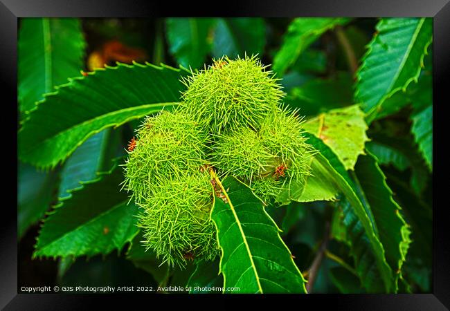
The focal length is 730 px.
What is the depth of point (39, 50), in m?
0.598
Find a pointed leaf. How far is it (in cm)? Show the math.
Position in the image: (94, 108)
Endpoints: (19, 144), (185, 71)
Apparent size = sqrt((185 - 19)^2 + (144 - 71)^2) = 181 px
True size ≈ 10.4 cm
Distance = focal length * true size / apparent size = 730 * 10.4 / 181 = 41.9 cm
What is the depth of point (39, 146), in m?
0.441
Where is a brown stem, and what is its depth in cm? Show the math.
Position in the image: (318, 259)
Endpoints: (307, 291), (329, 222)
Apparent size = sqrt((329 - 307)^2 + (291 - 222)^2) = 72 px
True size ≈ 5.0 cm
Distance = focal length * true size / apparent size = 730 * 5.0 / 72 = 50.7 cm
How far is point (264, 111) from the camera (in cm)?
35.1
